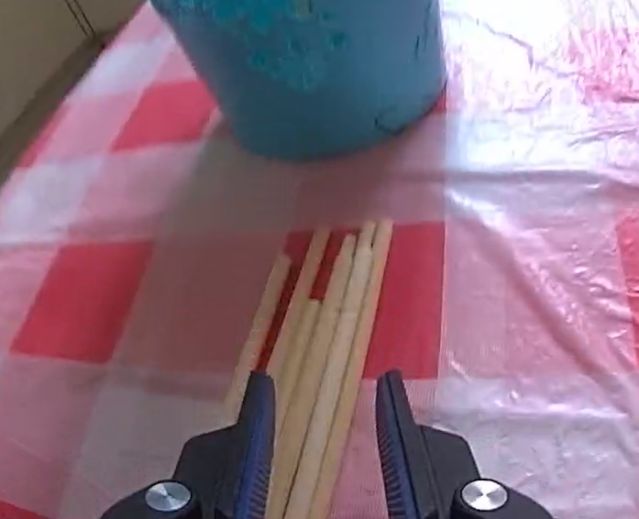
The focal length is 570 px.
How much farther into the scene does the spot at pixel (252, 89) lie than the chopsticks at (324, 336)? Use a full sentence. Answer: The front-to-back separation from the chopsticks at (324, 336) back to the spot at pixel (252, 89) is 30 millimetres.
How much farther into the scene does the spot at pixel (225, 124) lie than the spot at pixel (520, 373)? Use a full sentence. Answer: The front-to-back separation from the spot at pixel (520, 373) back to the spot at pixel (225, 124) is 114 millimetres.
What's the camera's distance to the spot at pixel (428, 316)? Use a full sentence. Answer: The scene depth at the spot at pixel (428, 316) is 165 millimetres.
How far from the camera would you say the spot at pixel (395, 230) is? Use a full sentence. Answer: The z-distance from the camera to the spot at pixel (395, 230) is 190 millimetres.
As seen in the photo, which lies farther from the camera: the spot at pixel (103, 491) or the spot at pixel (51, 399)? Use a full sentence. Answer: Of the spot at pixel (103, 491) and the spot at pixel (51, 399), the one farther from the camera is the spot at pixel (51, 399).
